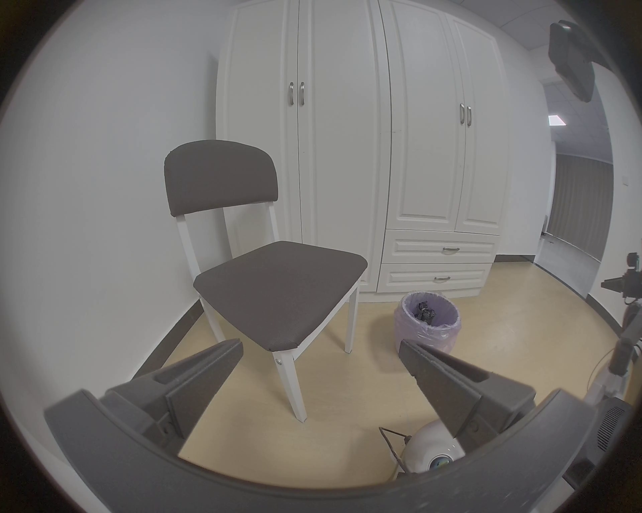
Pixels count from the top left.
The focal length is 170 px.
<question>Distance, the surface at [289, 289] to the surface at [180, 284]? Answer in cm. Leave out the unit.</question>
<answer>74.0</answer>
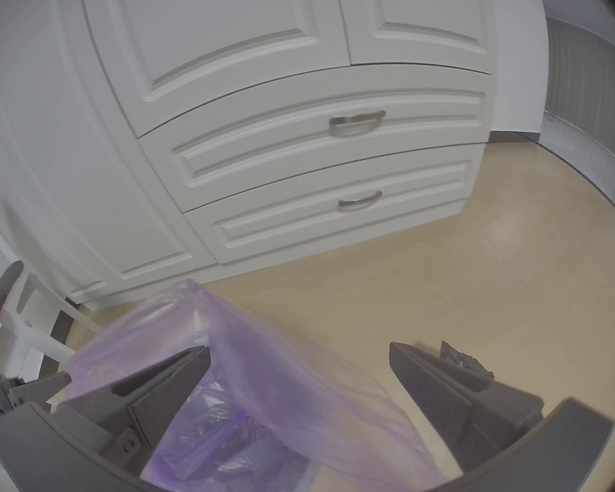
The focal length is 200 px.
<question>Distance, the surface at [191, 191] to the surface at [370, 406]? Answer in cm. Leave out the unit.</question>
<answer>54.9</answer>
